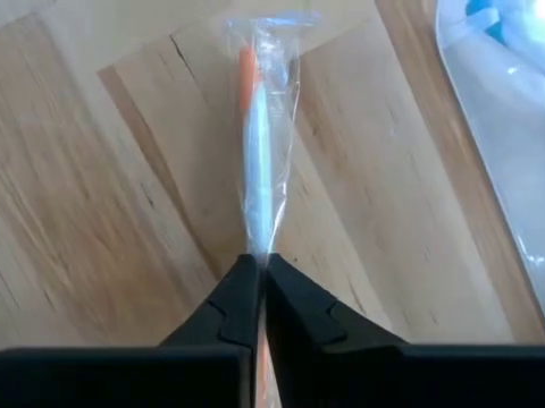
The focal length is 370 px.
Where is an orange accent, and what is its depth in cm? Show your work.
Location: (248, 57)
Edge pixels: (249, 48), (249, 108)
Span in pixels = 108 - 48 = 60 px
True span ≈ 1.8 cm
Depth = focal length · true span / span in pixels = 370 · 1.8 / 60 = 11.1 cm
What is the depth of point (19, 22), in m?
0.098
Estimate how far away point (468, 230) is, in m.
0.133
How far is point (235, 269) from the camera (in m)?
0.091
